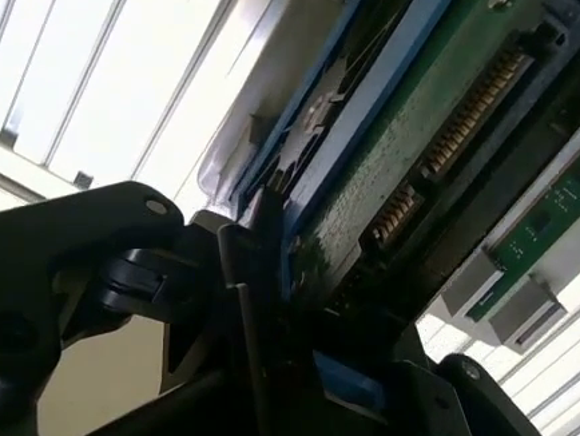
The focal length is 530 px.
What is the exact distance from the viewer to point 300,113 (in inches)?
7.49

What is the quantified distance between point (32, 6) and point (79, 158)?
0.071m

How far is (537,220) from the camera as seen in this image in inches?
10.49

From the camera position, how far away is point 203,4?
0.764 feet

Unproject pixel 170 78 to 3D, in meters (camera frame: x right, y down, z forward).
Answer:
(-0.055, -0.064, 0.247)

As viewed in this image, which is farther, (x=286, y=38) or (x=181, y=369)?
(x=286, y=38)

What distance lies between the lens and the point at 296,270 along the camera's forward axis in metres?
0.126

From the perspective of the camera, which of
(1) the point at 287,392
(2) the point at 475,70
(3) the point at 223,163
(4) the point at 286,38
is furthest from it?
(3) the point at 223,163

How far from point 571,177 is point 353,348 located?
0.644ft

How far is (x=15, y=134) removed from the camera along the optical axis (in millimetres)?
260

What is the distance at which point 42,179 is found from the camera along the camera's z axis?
271 millimetres

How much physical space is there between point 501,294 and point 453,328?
0.054 meters

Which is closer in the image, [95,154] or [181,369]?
[181,369]

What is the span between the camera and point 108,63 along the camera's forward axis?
245 mm

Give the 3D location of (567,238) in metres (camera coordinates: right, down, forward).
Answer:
(0.146, 0.011, 0.279)

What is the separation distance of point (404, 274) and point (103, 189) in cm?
6.3

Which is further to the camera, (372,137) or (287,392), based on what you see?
(372,137)

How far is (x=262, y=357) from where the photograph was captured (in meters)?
0.082

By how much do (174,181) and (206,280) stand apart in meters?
0.169

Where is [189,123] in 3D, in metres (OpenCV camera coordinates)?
(-0.049, -0.045, 0.257)

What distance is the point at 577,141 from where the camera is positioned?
25.6 cm

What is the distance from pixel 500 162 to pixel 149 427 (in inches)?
2.97

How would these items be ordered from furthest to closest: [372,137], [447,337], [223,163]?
[447,337], [223,163], [372,137]
